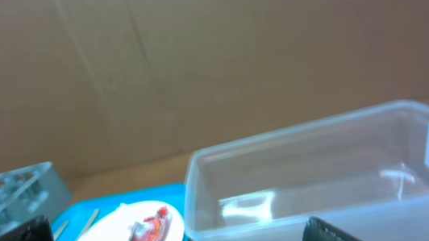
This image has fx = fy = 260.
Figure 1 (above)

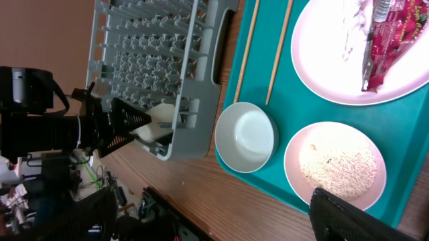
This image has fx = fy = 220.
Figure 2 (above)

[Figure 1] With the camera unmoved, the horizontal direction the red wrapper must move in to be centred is right.
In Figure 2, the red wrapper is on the right.
